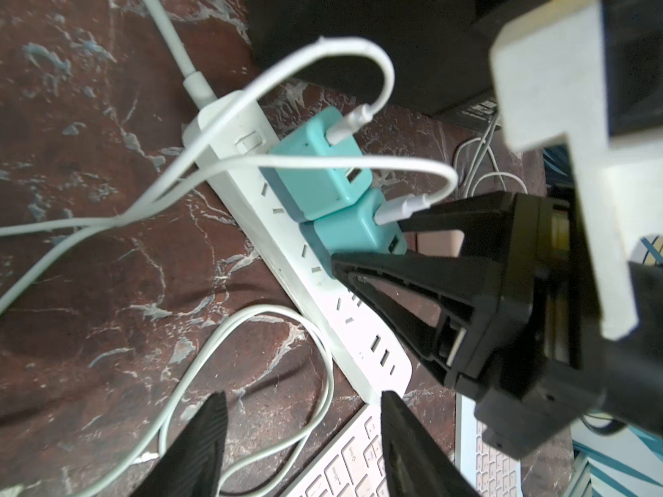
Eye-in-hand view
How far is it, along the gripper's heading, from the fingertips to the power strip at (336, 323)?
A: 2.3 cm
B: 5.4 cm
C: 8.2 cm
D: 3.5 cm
C
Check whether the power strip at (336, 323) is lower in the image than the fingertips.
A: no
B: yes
A
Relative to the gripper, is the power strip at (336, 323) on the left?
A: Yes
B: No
B
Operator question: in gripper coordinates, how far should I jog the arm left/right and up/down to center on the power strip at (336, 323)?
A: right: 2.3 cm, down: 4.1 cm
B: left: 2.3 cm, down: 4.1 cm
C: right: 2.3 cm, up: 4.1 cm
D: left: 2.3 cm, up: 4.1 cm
A
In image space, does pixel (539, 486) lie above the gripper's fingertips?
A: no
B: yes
A
